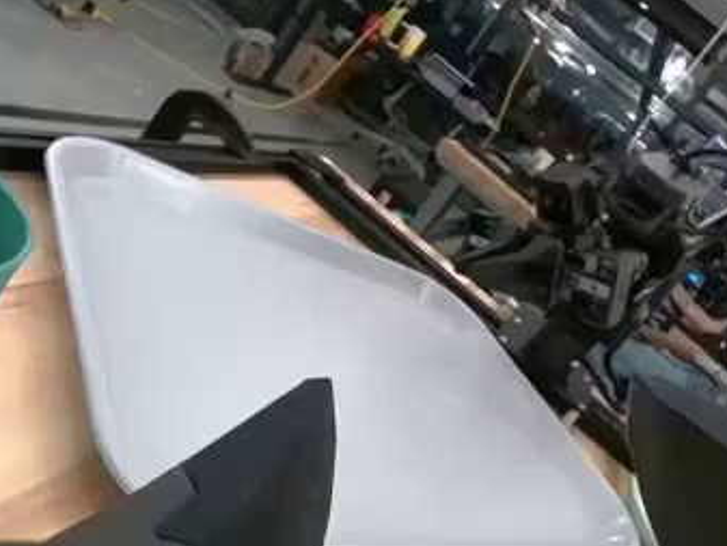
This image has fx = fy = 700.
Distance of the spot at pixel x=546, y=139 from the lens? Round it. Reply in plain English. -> Estimated at 4.3 meters.
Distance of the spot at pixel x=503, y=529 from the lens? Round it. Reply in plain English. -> Estimated at 0.5 meters.
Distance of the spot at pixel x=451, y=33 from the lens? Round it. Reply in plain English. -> Estimated at 4.4 meters.
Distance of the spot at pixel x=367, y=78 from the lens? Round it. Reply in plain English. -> Estimated at 4.5 meters.
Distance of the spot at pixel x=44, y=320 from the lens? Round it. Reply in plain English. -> Estimated at 0.4 meters.
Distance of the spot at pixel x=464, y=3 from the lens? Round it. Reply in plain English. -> Estimated at 4.3 meters.
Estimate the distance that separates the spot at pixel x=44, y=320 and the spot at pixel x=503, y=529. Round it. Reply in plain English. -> Estimated: 0.3 meters.
